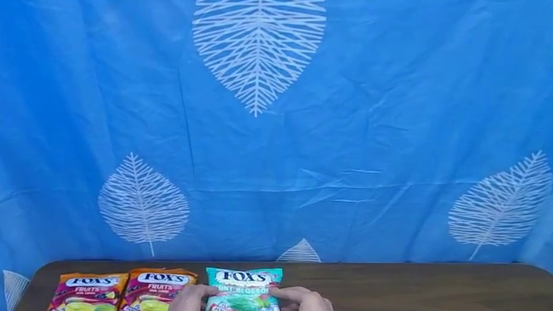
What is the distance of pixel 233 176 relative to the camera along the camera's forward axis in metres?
0.677

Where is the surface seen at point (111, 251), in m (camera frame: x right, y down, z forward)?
(-0.333, 0.215, 0.755)

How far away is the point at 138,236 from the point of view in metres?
0.721

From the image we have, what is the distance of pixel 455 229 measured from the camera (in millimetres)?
789

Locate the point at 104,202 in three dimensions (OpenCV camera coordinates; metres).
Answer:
(-0.304, 0.090, 0.667)

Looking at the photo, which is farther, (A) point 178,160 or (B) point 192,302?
(A) point 178,160

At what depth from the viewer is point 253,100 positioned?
59.8cm

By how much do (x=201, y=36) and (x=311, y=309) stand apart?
436 millimetres

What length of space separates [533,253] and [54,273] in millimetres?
915

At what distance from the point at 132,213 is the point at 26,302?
0.271m

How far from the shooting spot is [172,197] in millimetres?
688

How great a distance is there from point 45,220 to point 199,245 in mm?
299

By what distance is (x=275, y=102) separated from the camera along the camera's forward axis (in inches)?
23.65

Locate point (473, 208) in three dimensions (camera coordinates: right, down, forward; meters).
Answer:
(0.333, 0.106, 0.761)

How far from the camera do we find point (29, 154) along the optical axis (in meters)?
0.605

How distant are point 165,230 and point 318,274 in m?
0.315

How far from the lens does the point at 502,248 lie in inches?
32.64

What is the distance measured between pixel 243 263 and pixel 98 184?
35.1 centimetres

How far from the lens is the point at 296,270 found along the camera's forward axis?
796 mm
